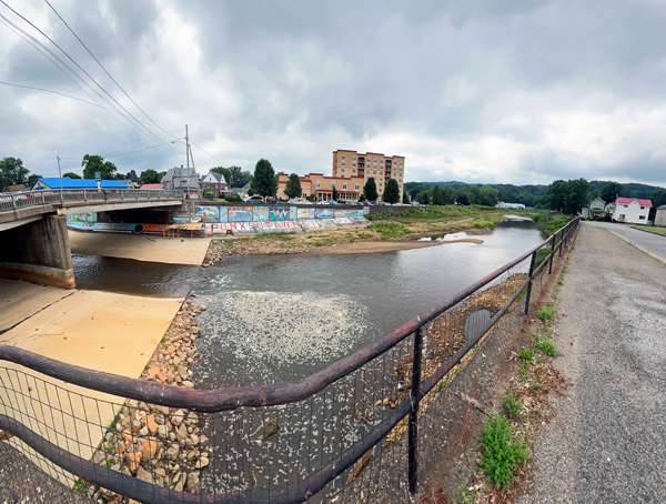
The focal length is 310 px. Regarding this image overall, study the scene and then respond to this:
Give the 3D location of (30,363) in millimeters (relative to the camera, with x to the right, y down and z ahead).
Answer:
(-2286, 843, 2336)

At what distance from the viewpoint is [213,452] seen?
6.94 metres

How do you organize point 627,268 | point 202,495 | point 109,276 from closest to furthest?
point 202,495
point 627,268
point 109,276

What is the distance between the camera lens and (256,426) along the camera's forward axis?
7762mm

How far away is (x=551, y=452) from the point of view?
3.45 metres

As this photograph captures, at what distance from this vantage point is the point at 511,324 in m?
6.74

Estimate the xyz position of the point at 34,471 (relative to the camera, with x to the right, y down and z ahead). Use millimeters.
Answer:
(-3574, 2629, 3707)

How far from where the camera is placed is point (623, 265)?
42.6 feet

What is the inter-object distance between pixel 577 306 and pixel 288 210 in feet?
123

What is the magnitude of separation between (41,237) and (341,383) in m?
21.6

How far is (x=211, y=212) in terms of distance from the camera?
3781 centimetres

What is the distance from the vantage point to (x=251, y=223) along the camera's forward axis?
130ft

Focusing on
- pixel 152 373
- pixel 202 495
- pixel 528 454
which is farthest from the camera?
pixel 152 373

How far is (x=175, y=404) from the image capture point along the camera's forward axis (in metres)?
1.90

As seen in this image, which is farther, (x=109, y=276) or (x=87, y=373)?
(x=109, y=276)

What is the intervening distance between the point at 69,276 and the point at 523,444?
2369cm

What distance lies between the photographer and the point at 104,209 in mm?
25844

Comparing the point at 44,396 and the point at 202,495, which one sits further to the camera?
the point at 44,396

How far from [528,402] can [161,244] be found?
3410 centimetres

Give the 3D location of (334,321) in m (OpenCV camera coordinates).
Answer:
(0.08, 3.30, 14.69)

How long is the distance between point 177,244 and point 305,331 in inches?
941

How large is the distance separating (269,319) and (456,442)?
39.9 feet
